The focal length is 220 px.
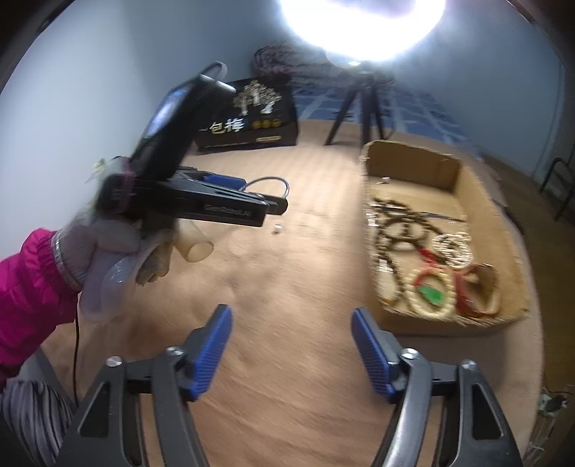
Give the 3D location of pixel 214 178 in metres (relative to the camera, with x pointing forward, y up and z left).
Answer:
(0.230, 0.079, 0.084)

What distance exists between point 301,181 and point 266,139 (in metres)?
0.156

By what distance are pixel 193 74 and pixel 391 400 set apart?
39.77 inches

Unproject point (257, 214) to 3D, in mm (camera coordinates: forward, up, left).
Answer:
(163, 26, 23)

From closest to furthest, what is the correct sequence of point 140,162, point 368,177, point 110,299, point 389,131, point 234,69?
1. point 140,162
2. point 110,299
3. point 368,177
4. point 389,131
5. point 234,69

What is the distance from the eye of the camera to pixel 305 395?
6.11 inches

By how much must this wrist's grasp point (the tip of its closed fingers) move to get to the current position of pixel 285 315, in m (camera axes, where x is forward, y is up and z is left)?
(0.074, -0.026, 0.004)

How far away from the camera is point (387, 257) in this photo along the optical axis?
217 millimetres

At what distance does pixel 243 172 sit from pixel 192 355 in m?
0.349

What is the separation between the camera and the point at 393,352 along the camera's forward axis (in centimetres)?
7.4

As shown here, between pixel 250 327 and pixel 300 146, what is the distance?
36.2 cm

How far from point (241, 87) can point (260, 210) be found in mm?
353

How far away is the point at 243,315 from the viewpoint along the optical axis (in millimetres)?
207

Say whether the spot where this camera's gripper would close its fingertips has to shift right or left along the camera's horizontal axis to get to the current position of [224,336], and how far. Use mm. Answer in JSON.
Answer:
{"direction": "left", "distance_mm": 33}

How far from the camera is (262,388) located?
0.162 metres

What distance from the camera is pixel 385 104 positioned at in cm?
67.1

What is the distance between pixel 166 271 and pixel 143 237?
0.141ft

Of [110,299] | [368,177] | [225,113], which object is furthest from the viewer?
[225,113]

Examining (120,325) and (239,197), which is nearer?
(239,197)

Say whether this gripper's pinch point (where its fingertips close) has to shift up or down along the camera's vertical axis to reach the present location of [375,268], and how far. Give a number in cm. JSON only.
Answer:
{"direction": "up", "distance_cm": 2.3}

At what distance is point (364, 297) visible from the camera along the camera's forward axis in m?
0.205

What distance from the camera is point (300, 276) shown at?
22.8 cm

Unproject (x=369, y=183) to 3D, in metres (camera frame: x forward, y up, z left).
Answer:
(0.304, 0.099, -0.121)

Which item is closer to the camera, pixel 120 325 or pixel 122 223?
pixel 122 223

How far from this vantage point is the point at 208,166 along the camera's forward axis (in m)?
0.404

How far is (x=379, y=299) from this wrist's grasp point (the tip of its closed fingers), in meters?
0.061

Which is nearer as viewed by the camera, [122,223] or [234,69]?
[122,223]
